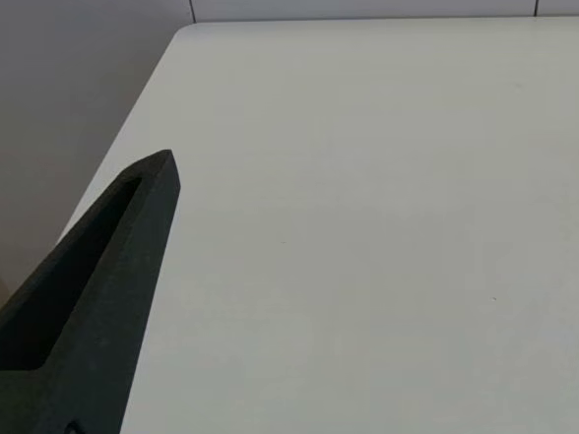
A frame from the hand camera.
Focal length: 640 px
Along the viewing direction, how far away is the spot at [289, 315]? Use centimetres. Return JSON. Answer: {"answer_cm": 41.3}
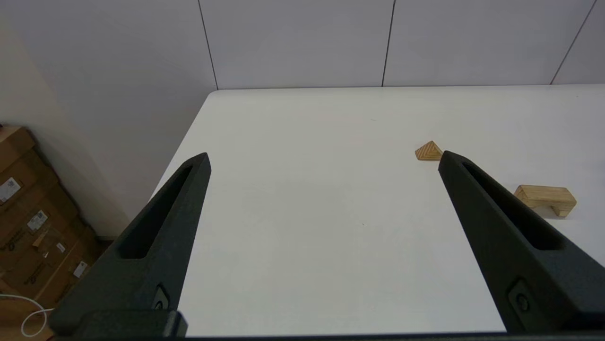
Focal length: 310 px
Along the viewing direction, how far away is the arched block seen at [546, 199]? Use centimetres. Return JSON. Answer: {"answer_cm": 39.4}
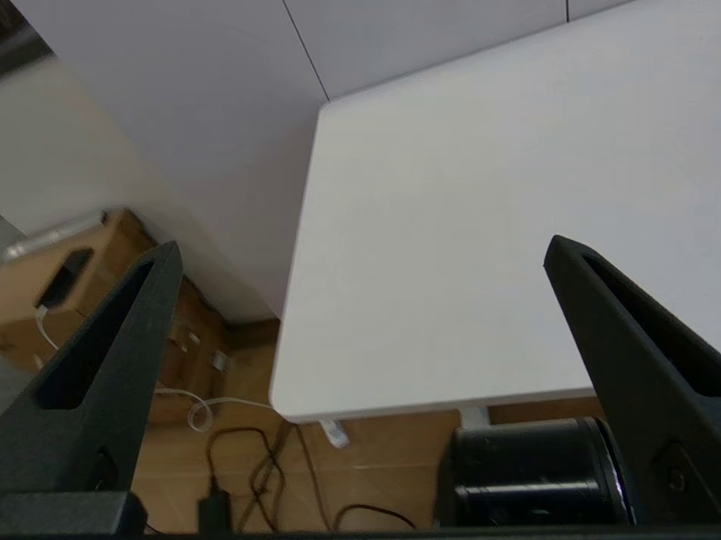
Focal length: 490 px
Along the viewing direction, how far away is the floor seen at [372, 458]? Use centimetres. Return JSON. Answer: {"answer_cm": 121.8}
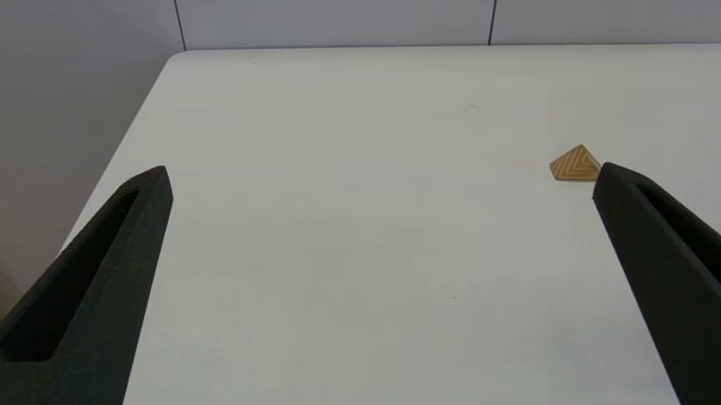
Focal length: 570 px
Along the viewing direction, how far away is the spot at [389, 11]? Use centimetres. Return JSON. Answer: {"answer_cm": 70.2}
